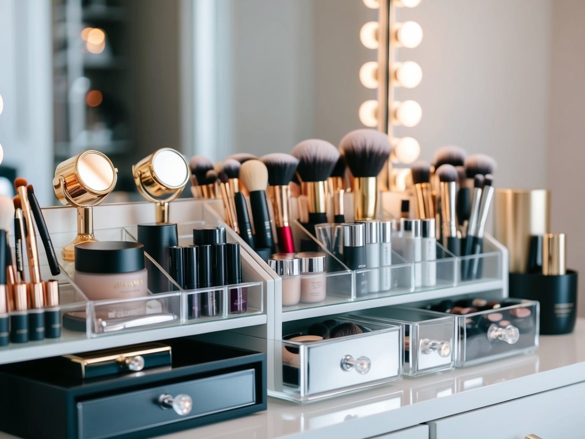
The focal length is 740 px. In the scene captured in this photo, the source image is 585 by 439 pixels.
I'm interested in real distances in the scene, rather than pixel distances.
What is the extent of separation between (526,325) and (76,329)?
24.7 inches

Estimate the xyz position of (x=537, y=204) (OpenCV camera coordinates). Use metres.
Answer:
(0.40, -0.02, 1.21)

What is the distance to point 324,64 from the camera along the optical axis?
1227 mm

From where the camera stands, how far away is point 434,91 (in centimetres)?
140

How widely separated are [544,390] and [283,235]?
15.7 inches

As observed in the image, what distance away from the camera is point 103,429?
2.27 feet

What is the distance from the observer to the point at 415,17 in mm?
1349

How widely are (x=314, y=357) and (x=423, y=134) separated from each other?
0.68 m

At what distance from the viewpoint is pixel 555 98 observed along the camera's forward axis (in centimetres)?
153

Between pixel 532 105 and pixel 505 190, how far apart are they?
1.27 feet

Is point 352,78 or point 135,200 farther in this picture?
point 352,78

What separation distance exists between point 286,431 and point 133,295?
21 centimetres

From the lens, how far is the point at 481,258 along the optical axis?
116 centimetres

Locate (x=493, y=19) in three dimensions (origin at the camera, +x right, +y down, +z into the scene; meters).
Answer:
(0.40, -0.40, 1.48)

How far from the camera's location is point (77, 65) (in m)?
0.96

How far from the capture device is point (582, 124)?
1477 mm

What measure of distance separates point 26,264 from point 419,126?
80cm

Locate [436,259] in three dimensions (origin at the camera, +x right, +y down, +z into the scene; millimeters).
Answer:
(214, 59, 1108)

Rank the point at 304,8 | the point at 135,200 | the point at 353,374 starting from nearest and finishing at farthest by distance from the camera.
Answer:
the point at 353,374 < the point at 135,200 < the point at 304,8

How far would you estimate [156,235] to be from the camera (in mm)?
864

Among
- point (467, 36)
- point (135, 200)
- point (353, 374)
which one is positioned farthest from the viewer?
point (467, 36)

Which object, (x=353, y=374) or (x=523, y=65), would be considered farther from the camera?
(x=523, y=65)
